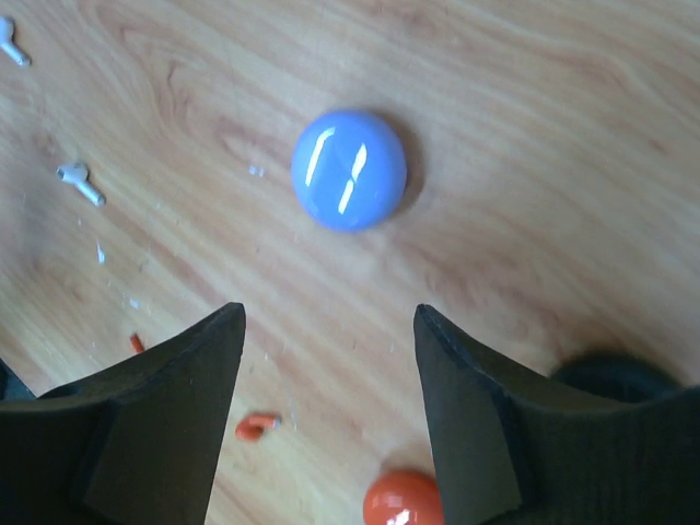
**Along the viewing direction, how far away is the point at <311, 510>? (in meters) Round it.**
Depth: 0.27 meters.

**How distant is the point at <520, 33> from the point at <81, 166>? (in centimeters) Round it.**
Somewhere around 27 centimeters.

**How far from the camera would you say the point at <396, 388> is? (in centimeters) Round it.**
It's roughly 21 centimeters from the lens.

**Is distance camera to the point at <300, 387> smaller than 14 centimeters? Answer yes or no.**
no

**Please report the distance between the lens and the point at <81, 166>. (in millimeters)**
The camera is 273 millimeters from the point at <81, 166>.

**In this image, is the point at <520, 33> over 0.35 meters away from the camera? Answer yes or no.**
no

